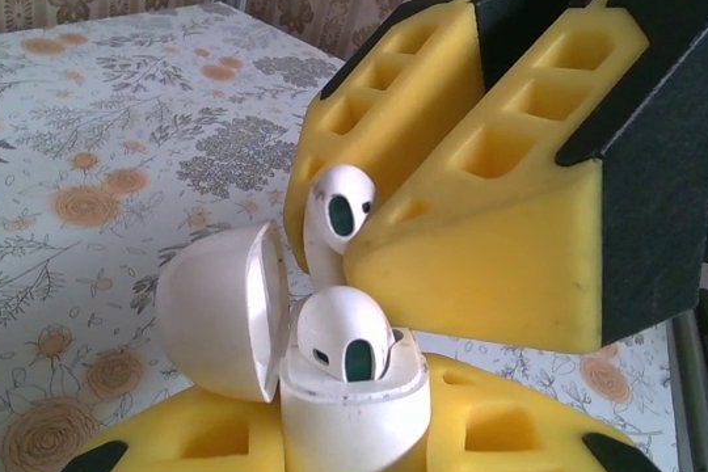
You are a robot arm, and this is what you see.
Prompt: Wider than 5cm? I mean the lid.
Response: No

